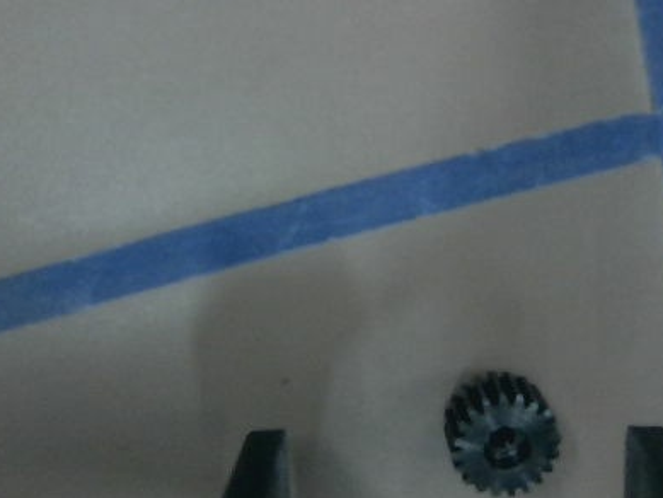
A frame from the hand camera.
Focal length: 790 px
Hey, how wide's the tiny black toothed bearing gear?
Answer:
0.8 inches
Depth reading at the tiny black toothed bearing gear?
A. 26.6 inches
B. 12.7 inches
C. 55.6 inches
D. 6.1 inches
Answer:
D.
